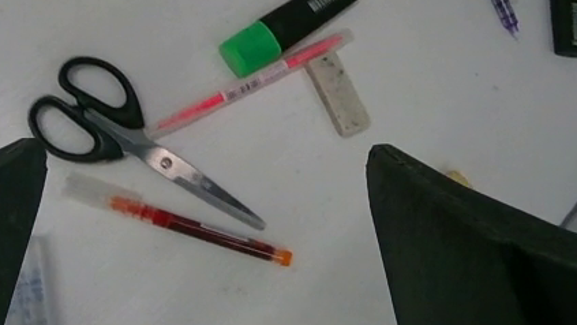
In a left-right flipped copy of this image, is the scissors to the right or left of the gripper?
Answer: Right
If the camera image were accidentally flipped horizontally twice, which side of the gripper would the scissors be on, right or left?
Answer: Left
